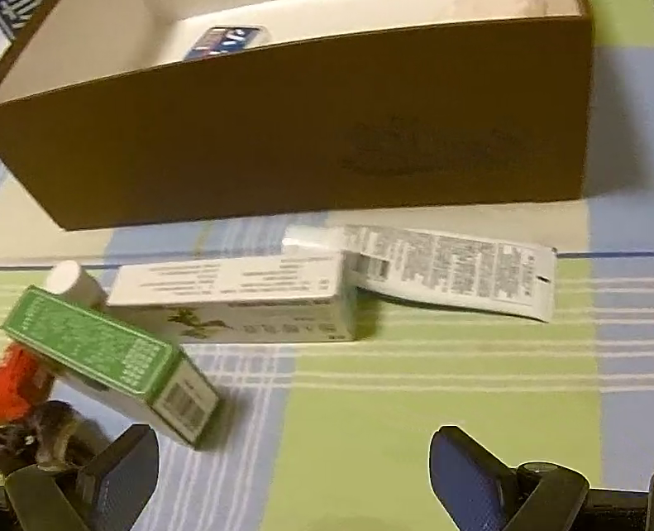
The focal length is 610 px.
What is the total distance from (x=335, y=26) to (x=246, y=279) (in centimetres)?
26.1

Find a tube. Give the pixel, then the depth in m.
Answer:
[452,268], 0.310 m

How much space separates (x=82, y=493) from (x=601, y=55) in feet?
1.345

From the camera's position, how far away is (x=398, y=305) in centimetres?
31.5

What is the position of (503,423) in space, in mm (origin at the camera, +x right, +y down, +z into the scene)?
(80, 70, 264)

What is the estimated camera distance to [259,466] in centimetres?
28.1

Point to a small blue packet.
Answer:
(226,40)

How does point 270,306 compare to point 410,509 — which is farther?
point 270,306

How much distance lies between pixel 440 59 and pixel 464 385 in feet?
0.484

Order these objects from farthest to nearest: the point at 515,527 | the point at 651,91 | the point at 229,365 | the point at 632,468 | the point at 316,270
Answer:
the point at 651,91
the point at 229,365
the point at 316,270
the point at 632,468
the point at 515,527

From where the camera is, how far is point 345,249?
316 mm

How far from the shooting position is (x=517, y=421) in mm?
263

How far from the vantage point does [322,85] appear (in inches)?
10.89

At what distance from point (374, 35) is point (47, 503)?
224mm

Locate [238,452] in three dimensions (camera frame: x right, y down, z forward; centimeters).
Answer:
(-4.2, 9.0, 28.8)

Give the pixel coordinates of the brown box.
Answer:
[295, 148]

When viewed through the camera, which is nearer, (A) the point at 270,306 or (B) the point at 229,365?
(A) the point at 270,306

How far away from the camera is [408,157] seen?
0.311 m

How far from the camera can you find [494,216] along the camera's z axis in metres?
0.330

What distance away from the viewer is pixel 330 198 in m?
0.349
